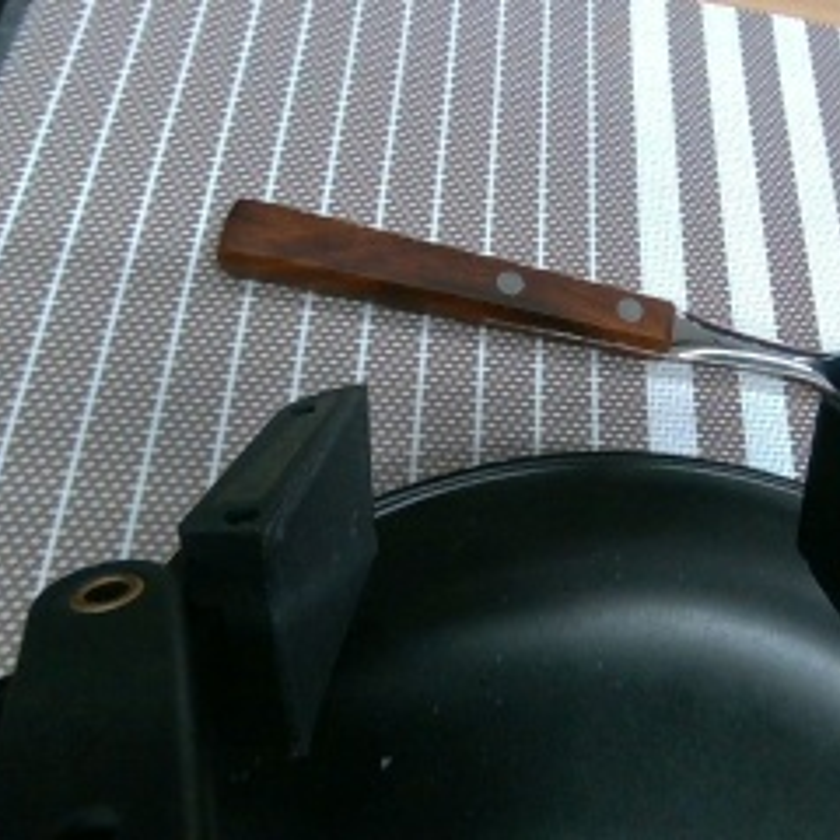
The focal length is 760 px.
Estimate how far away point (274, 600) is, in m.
0.070
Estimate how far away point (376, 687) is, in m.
0.109
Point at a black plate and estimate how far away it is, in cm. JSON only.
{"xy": [607, 680], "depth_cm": 12.2}
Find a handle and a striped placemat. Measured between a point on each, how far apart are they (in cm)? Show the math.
Handle: pixel (288, 246), depth ≈ 15.7 cm
Striped placemat: pixel (827, 183), depth ≈ 20.5 cm
Difference across the image ≈ 13.5 cm
Depth difference = 20.5 - 15.7 = 4.8 cm
Total distance = sqrt(difference across the image^2 + depth difference^2) = sqrt(13.5^2 + 4.8^2) = 14.3 cm
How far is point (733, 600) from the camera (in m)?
0.128
